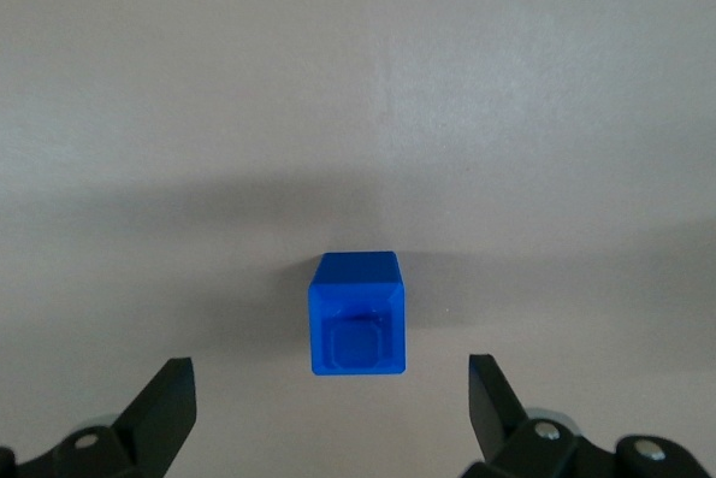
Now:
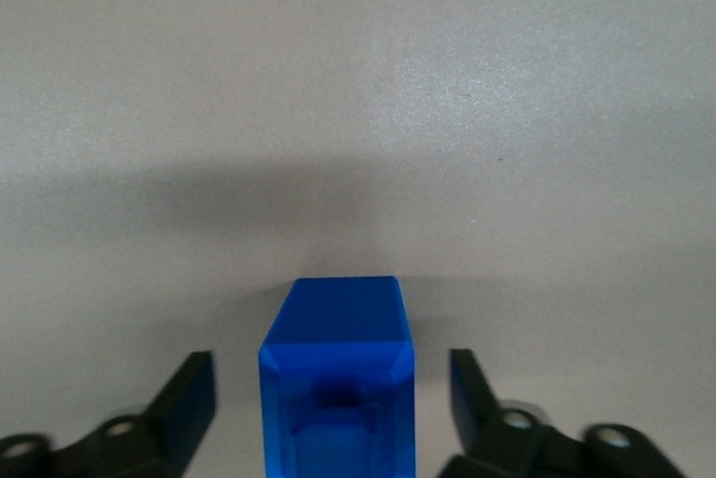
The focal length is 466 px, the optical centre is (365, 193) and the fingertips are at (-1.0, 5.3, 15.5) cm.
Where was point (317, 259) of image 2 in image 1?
[338, 239]
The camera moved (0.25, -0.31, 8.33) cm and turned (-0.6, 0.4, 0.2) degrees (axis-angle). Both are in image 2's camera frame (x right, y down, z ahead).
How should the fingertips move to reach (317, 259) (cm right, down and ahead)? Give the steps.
In image 1: (338, 239)
Lens distortion: small
With the camera's turn undone = (338, 239) rotated by (0.6, -0.4, -0.2) degrees = (335, 234)
Parallax in y = 234 - 259 = -25 px
Pixels from centre = 234 - 193 = 41 px
Depth = (focal length * move down - pixels from centre * move ahead) / parallax = (466 * (-0.31) - 41 * 8.33) / (-25) = (-144.46 - 341.53) / (-25) = -485.99 / (-25) = 19.4 cm
Right of the camera = (x - centre x) * depth / focal length = (317 - 365) * 19.4 / 466 = -2.0 cm
Down from the camera = (y - centre y) * depth / focal length = (259 - 193) * 19.4 / 466 = 2.7 cm
From the fingertips = (right, down, depth) - fingertips = (-2.0, 2.7, 19.4) - (-1.0, 5.3, 15.5) = (-1.0, -2.6, 3.9) cm
Between the fingers? no
